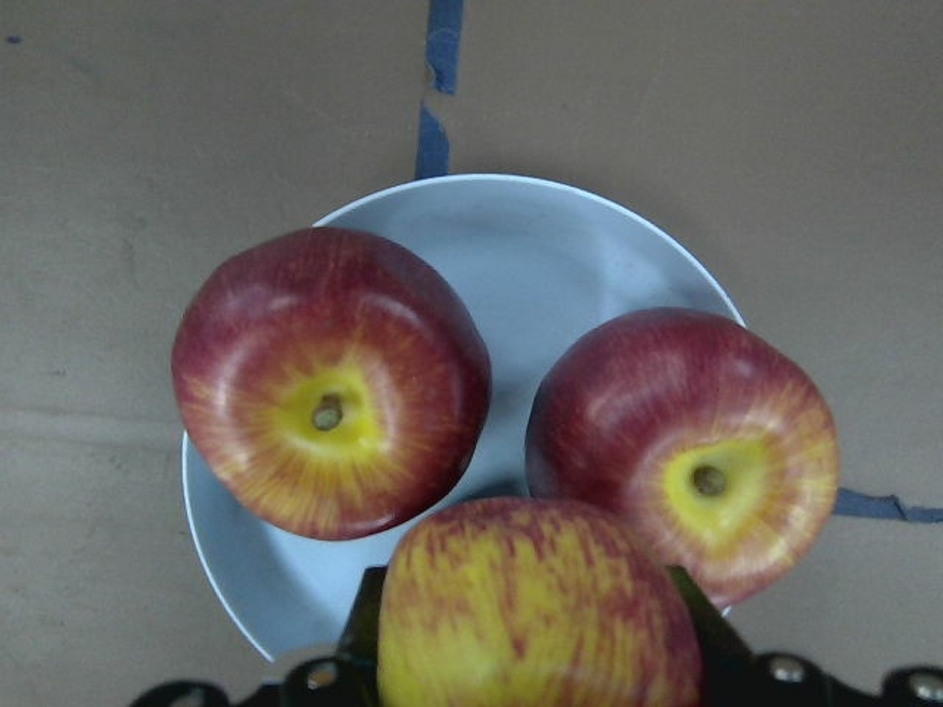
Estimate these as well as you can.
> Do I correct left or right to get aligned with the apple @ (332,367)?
left
